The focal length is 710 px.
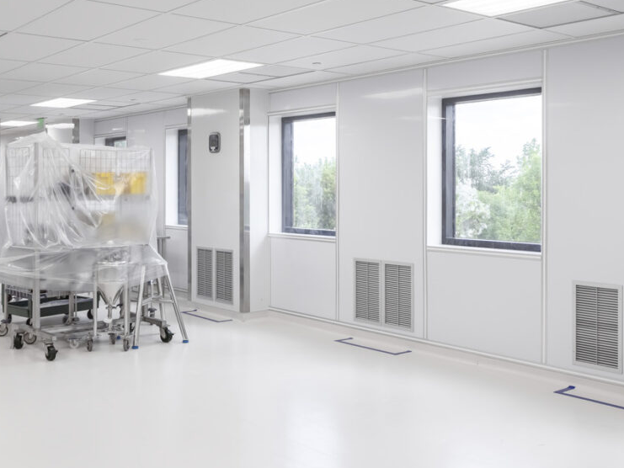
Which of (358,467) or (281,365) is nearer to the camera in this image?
(358,467)

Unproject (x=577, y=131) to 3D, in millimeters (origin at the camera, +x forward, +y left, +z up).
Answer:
(4751, -1729, 668)

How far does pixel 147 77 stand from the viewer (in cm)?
627

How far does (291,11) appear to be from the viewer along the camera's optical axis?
4.01 meters

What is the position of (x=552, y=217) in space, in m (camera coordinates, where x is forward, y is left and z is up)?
(4.92, -1.63, 0.11)

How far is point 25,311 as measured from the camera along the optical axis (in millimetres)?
5947

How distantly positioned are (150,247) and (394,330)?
7.06 ft

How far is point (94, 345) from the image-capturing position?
228 inches

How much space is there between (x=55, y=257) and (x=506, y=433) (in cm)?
352

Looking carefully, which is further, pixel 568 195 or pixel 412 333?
pixel 412 333

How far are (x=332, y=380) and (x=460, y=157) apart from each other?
208cm

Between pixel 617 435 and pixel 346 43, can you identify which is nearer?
pixel 617 435

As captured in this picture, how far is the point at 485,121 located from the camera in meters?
5.49

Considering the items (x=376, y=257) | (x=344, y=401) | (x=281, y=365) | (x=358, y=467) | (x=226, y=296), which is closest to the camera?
(x=358, y=467)

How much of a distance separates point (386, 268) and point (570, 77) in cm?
213

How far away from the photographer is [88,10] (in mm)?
3939

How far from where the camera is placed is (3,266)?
5.47 m

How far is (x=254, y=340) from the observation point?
610cm

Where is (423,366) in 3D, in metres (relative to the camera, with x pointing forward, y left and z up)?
(5.26, -0.81, -0.97)

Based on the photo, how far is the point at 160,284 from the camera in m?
6.06

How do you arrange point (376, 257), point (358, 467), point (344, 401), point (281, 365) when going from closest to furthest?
point (358, 467) < point (344, 401) < point (281, 365) < point (376, 257)

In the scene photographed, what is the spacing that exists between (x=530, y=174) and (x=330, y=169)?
2096mm

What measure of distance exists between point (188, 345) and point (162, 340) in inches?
10.8
